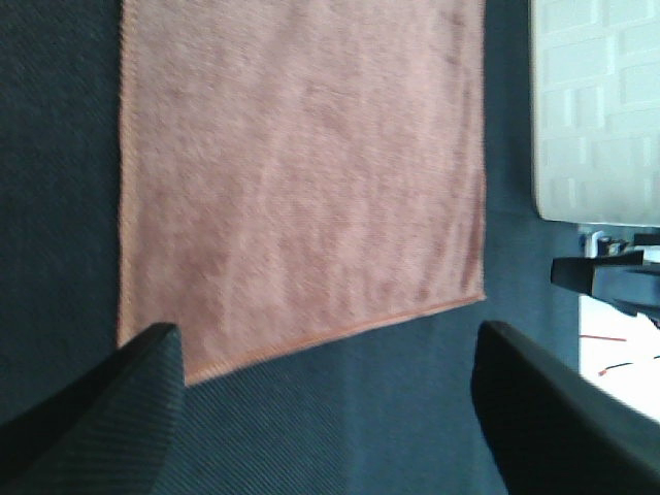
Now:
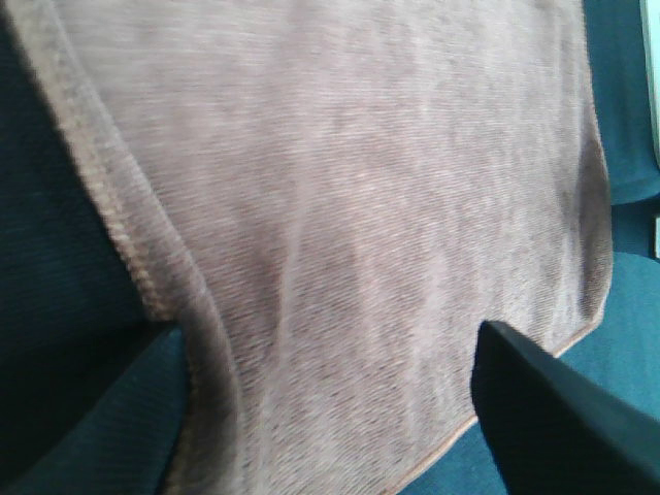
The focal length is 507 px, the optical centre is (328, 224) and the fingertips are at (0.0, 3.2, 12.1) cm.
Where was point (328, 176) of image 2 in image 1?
[299, 121]
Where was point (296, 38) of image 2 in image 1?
[289, 29]
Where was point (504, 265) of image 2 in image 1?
[407, 229]
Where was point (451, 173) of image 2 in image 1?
[376, 151]
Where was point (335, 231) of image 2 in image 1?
[299, 157]
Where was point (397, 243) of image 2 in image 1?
[336, 182]
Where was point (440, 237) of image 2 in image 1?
[365, 189]
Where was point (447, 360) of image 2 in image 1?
[360, 275]
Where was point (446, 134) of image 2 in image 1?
[376, 123]
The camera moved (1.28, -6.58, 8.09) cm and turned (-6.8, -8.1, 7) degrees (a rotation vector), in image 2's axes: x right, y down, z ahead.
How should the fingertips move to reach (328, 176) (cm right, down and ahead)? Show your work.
Match in image 1: (299, 121)
Lens distortion: small
With the camera's turn undone = (299, 121) rotated by (6.8, 8.1, -7) degrees = (354, 57)
Shift in y = 57 - 176 = -119 px
Pixels from centre = 57 - 224 = -167 px
Depth = (focal length · move down - pixels from centre · move ahead) / shift = (507 · (-6.58) - (-167) · 8.09) / (-119) = (-3336.06 - (-1351.03)) / (-119) = -1985.03 / (-119) = 16.7 cm
Right of the camera = (x - centre x) · depth / focal length = (328 - 328) · 16.7 / 507 = 0.0 cm
Down from the camera = (y - centre y) · depth / focal length = (176 - 224) · 16.7 / 507 = -1.6 cm
Offset = (right, down, depth) - fingertips = (0.0, -1.6, 16.7) - (0.0, 3.2, 12.1) = (0.0, -4.8, 4.6) cm
Is that point where the fingertips would close? no
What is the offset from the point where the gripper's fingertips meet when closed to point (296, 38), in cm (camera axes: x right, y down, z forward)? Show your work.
Match in image 1: (289, 29)
Lens distortion: small
With the camera's turn undone = (289, 29) rotated by (6.8, 8.1, -7) degrees = (332, -40)
Shift in y = -40 - 38 = -78 px
Pixels from centre = -40 - 224 = -264 px
Depth = (focal length · move down - pixels from centre · move ahead) / shift = (507 · (-6.58) - (-264) · 8.09) / (-78) = (-3336.06 - (-2135.76)) / (-78) = -1200.3 / (-78) = 15.4 cm
Right of the camera = (x - centre x) · depth / focal length = (296 - 328) · 15.4 / 507 = -1.0 cm
Down from the camera = (y - centre y) · depth / focal length = (38 - 224) · 15.4 / 507 = -5.6 cm
Offset = (right, down, depth) - fingertips = (-1.0, -5.6, 15.4) - (0.0, 3.2, 12.1) = (-1.0, -8.8, 3.3) cm
Is that point where the fingertips would close? no
